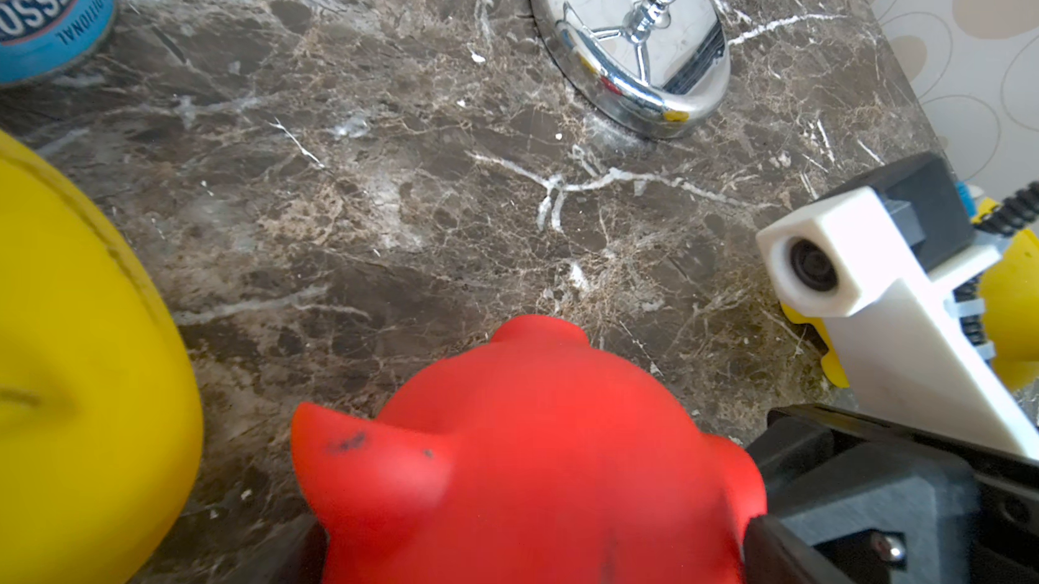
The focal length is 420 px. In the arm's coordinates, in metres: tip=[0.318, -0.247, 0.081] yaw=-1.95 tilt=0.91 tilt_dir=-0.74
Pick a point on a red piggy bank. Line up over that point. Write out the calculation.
Red piggy bank: at (534, 512)
Spot straight below the gripper: (531, 539)
Error right in the image ≈ -0.010 m
Error up in the image ≈ 0.007 m
Image right, in the arm's axes = (cos(yaw), sin(yaw)) = (cos(-1.95), sin(-1.95)) = (-0.370, -0.929)
Image up, in the arm's axes = (-sin(yaw), cos(yaw)) = (0.929, -0.370)
Move = error right * image right + error up * image up = -0.010 * (-0.370, -0.929) + 0.007 * (0.929, -0.370) = (0.010, 0.007) m
Target = tip + move = (0.318, -0.247) + (0.010, 0.007) = (0.328, -0.240) m
Distance to move = sqrt(0.010^2 + 0.007^2) = 0.012 m
Already lined up (within 0.02 m)? 0.012 < 0.02, so yes
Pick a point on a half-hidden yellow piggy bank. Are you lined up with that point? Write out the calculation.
Half-hidden yellow piggy bank: at (71, 406)
Spot straight below the gripper: (531, 539)
Error right in the image ≈ -0.081 m
Error up in the image ≈ 0.022 m
Image right, in the arm's axes = (cos(yaw), sin(yaw)) = (cos(-1.95), sin(-1.95)) = (-0.370, -0.929)
Image up, in the arm's axes = (-sin(yaw), cos(yaw)) = (0.929, -0.370)
Move = error right * image right + error up * image up = -0.081 * (-0.370, -0.929) + 0.022 * (0.929, -0.370) = (0.050, 0.067) m
Target = tip + move = (0.318, -0.247) + (0.050, 0.067) = (0.368, -0.180) m
Distance to move = sqrt(0.050^2 + 0.067^2) = 0.084 m
Lined up (within 0.02 m)? 0.084 >= 0.02, so no
